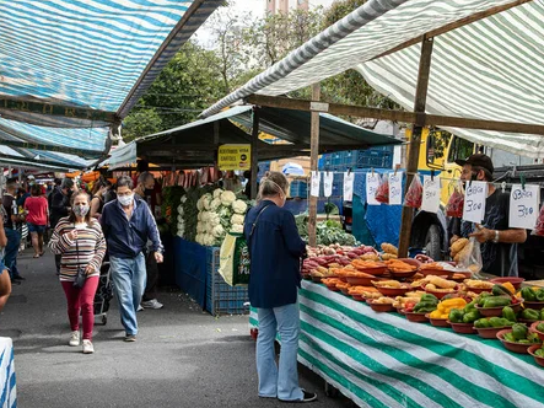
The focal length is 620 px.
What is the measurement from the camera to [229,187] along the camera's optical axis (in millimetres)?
11955

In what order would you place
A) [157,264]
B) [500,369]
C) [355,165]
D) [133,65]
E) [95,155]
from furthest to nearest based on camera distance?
[355,165] → [95,155] → [157,264] → [133,65] → [500,369]

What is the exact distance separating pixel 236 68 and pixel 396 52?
96.5ft

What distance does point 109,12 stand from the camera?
3.83 meters

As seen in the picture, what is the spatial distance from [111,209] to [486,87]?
16.4ft

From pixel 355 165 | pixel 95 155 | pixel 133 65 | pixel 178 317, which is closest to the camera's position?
pixel 133 65

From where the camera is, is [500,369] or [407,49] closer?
[500,369]

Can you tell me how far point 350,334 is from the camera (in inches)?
215

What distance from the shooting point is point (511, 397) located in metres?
3.49

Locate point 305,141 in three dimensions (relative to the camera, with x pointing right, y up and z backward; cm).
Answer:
(70, 132, -1327)

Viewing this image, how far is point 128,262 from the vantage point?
809 centimetres

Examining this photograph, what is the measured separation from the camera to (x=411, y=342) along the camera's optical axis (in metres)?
4.54

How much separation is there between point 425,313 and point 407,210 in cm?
252

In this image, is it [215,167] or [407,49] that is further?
[215,167]

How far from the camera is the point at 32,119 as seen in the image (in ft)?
29.2

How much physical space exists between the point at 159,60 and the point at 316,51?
1.22 metres

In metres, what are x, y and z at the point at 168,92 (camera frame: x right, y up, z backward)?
(-5.31, 5.72, -31.94)

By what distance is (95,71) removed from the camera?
555 cm

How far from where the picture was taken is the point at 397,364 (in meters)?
4.67

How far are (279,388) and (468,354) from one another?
7.33 ft

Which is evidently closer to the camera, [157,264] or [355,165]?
[157,264]

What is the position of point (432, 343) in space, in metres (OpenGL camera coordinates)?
(1.09, -0.95, -4.28)
